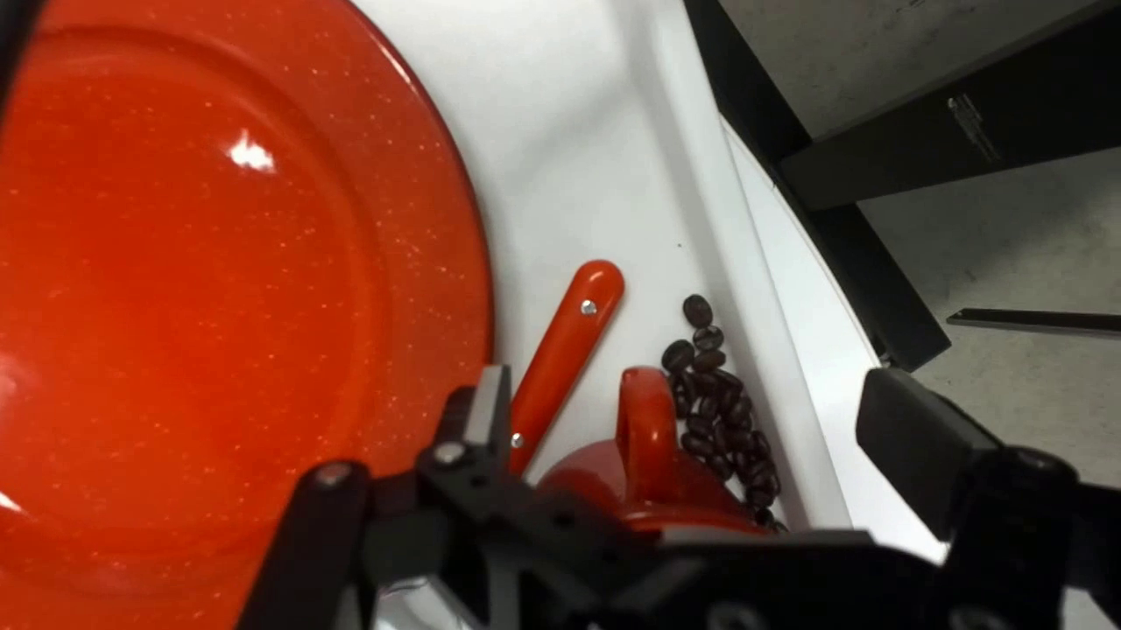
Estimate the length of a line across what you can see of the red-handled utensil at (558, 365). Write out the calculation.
Actual size ~ 1.7 cm
Endpoints: (535, 354), (580, 376)
Size in pixels = sqrt((580 - 535)**2 + (376 - 354)**2) = 50 px
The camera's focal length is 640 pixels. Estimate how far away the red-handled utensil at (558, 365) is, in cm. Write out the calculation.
Depth = focal length * actual size / size in pixels = 640 * 1.7 / 50 = 21.8 cm
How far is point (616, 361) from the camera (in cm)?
22.4
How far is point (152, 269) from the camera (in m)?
0.218
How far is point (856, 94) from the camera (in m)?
0.935
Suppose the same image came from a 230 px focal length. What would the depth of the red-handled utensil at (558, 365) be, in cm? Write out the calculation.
Depth = focal length * actual size / size in pixels = 230 * 1.7 / 50 = 7.8 cm
